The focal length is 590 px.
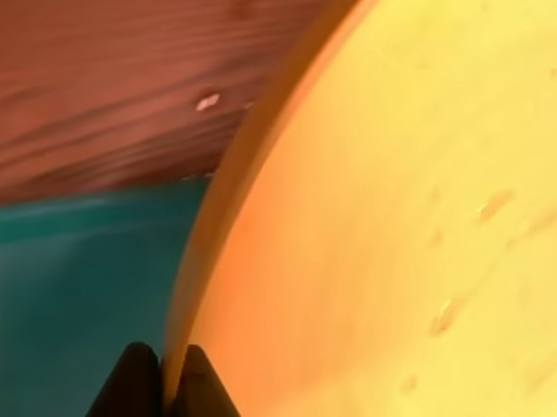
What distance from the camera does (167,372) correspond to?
0.086 meters

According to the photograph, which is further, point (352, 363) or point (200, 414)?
point (352, 363)

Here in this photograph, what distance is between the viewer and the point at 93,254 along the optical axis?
0.258m

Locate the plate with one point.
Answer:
[488,200]

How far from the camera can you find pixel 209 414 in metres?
0.071

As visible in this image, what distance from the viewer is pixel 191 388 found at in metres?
0.077

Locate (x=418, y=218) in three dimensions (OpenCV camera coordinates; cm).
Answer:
(2.5, 0.2, 11.7)

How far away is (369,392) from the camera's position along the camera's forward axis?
0.416 feet

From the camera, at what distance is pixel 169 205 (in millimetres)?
269

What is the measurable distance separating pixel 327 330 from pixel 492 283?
1.53 inches

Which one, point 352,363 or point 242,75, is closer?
point 352,363

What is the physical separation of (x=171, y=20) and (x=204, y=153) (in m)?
0.065

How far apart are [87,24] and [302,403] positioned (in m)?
0.209

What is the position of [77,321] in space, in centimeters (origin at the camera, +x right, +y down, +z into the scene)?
(-9.0, 5.1, 25.5)

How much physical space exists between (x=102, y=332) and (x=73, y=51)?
0.129m

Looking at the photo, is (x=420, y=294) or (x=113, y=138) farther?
(x=113, y=138)

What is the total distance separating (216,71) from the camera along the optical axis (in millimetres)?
278

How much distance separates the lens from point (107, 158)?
26.2cm
